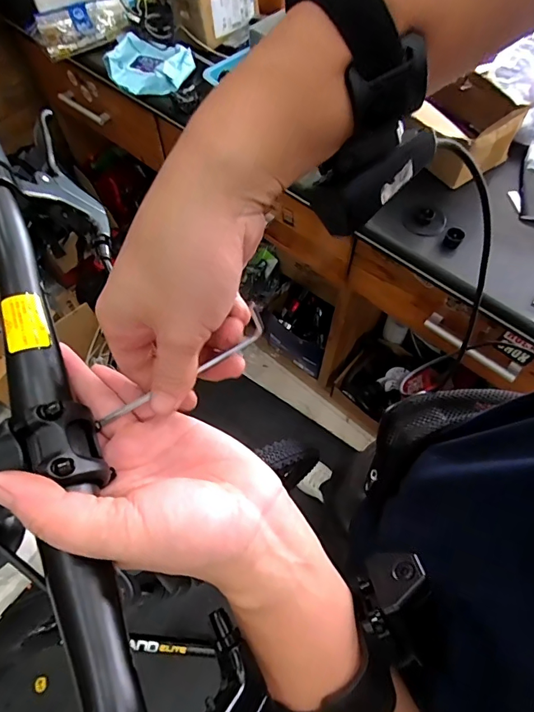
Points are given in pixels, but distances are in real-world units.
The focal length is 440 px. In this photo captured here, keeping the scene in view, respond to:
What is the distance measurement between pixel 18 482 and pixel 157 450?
75 millimetres

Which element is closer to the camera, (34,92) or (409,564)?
(409,564)

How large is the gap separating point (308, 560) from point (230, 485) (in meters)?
0.058

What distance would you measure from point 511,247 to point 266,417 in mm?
955

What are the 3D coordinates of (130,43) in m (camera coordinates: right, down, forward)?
(-0.301, -0.690, 0.962)

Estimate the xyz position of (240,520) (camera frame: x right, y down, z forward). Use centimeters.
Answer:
(-1.2, 7.7, 20.2)

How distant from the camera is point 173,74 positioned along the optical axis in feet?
3.060

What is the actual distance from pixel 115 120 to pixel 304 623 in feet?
4.069

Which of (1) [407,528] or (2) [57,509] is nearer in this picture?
(2) [57,509]

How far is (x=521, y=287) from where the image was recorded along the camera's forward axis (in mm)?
706

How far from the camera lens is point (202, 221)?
0.577ft

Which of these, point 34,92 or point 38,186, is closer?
point 38,186

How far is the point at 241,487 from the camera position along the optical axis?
0.710ft

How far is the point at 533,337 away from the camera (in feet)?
2.242

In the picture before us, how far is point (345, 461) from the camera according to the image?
1.390 metres

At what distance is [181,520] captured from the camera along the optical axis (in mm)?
187

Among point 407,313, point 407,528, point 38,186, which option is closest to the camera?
point 38,186

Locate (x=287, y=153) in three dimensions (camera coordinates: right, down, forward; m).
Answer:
(0.009, -0.087, 0.187)

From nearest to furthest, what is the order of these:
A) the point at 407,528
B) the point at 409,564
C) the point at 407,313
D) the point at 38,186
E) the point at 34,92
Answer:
1. the point at 409,564
2. the point at 38,186
3. the point at 407,528
4. the point at 407,313
5. the point at 34,92

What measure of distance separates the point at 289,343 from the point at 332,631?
1.162 m

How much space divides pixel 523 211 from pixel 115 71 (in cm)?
87.7

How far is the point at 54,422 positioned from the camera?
0.206 metres

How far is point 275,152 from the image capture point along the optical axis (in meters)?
0.183
